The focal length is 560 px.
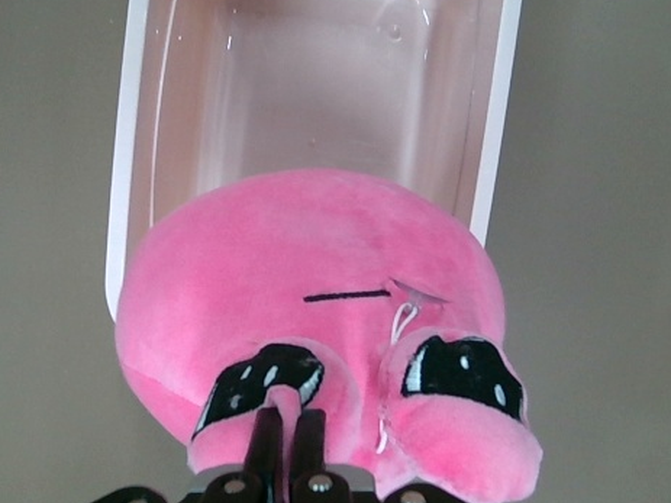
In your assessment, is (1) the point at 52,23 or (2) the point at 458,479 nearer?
(2) the point at 458,479

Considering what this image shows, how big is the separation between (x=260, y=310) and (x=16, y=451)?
1.441 feet

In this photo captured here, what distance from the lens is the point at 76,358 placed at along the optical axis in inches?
19.84

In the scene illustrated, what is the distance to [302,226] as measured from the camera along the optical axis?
0.23 meters

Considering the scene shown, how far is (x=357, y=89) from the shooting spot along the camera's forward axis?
0.47 metres

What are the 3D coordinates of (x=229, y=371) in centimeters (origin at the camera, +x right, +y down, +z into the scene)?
(-3.3, 3.8, 17.7)

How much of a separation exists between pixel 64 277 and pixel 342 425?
0.41 m

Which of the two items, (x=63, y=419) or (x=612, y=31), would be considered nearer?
(x=612, y=31)

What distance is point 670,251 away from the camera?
50.6 centimetres

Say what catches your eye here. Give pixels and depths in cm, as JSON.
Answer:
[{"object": "tub", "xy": [125, 176], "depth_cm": 34.3}]

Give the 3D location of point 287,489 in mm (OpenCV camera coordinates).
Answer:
(-12, 60, 143)

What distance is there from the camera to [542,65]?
480mm

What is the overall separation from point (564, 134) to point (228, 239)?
14.64 inches

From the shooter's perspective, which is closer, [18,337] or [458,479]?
[458,479]

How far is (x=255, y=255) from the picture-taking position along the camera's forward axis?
8.68 inches

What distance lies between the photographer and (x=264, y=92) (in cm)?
47.3

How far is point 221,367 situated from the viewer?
20.0 cm

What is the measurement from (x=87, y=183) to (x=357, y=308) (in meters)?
0.36
